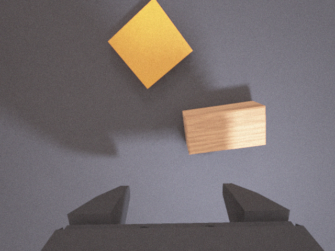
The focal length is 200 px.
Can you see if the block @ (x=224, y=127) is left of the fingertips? No
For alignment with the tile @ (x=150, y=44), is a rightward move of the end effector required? No
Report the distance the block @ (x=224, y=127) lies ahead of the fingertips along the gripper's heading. 14 millimeters
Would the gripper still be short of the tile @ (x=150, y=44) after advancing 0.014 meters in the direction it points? Yes
